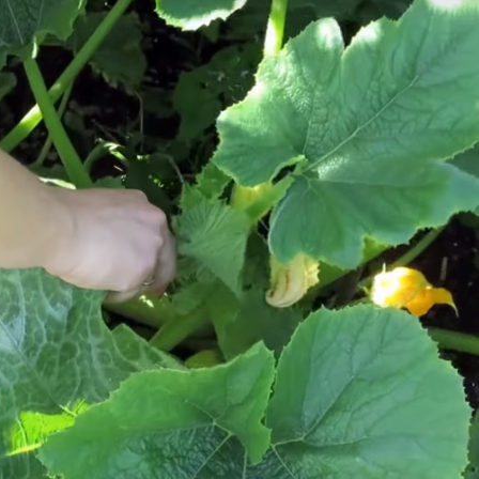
Prompt: Say the depth of the thick plant stalk at column 56, row 127.
Response: From the lens, the thick plant stalk at column 56, row 127 is about 123.6 cm away.

Prompt: how wide would u say the thick plant stalk at column 56, row 127 is
Response: Width-wise, the thick plant stalk at column 56, row 127 comes in at 1.2 cm.

